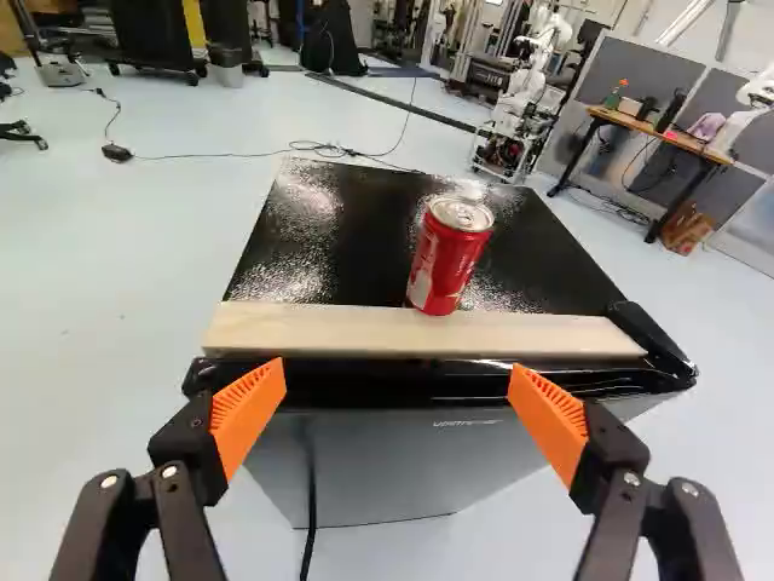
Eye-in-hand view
Can you estimate how wide the red drink can near column 450, row 256 actually is? Give it in inches.
2.0
Tell me how far into the scene the pale wooden strip near column 399, row 332 sits, measured from the camera. Give it in inches.
10.7
What's the distance from my viewpoint to the red drink can near column 450, row 256? Give it in inches.
9.3
Need to know how long the red drink can near column 450, row 256 is before moving on. Give it in inches.
4.3
